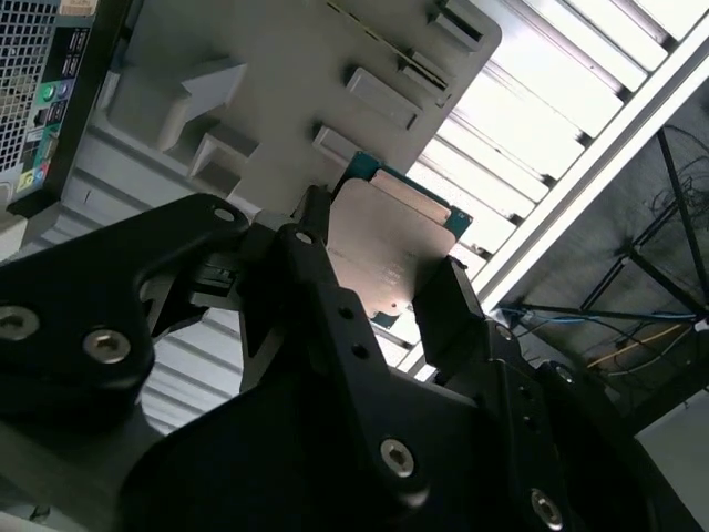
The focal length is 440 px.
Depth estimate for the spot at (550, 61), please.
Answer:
12.3 in.
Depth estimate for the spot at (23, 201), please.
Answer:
12.6 in.
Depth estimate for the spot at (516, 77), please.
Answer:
12.5 in.
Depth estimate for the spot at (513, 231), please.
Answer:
14.8 in.
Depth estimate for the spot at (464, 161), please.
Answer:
13.6 in.
